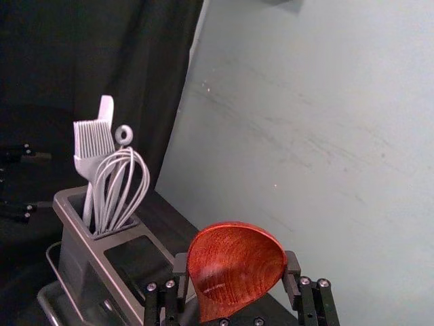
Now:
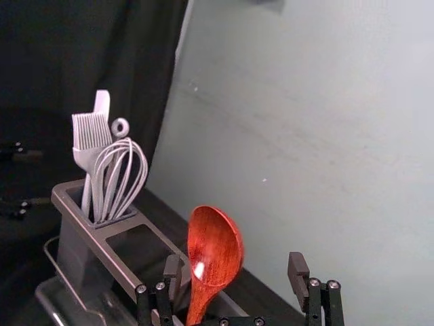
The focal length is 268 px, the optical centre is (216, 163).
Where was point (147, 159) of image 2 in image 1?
[158, 159]
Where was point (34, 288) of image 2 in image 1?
[37, 291]
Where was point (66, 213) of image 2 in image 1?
[66, 222]
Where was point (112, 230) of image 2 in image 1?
[112, 241]
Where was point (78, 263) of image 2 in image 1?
[78, 271]
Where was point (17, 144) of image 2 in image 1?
[26, 146]
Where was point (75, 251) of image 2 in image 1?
[75, 259]
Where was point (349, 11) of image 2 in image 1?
[370, 12]
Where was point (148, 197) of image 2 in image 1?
[156, 200]
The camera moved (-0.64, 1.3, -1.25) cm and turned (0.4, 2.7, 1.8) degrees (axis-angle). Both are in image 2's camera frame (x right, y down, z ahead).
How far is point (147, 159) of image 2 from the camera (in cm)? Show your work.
Match in image 1: (158, 159)
Lens distortion: small
Without the rotation = (158, 159) rotated by (-0.4, -2.7, -1.8) degrees = (145, 163)
Parallax in y = 163 - 159 = 4 px, too small to triangulate
Estimated depth ~ 97.8 cm
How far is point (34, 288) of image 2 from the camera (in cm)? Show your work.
Match in image 1: (37, 291)
Lens distortion: small
Without the rotation = (37, 291) rotated by (-0.4, -2.7, -1.8) degrees = (22, 304)
Parallax in y = 304 - 288 = 16 px
Pixels from centre = 304 - 163 = 141 px
Depth = (focal length * move down - pixels from centre * move ahead) / parallax = (268 * 1.3 - 141 * (-1.25)) / 16 = (348.4 - (-176.25)) / 16 = 524.65 / 16 = 32.8 cm
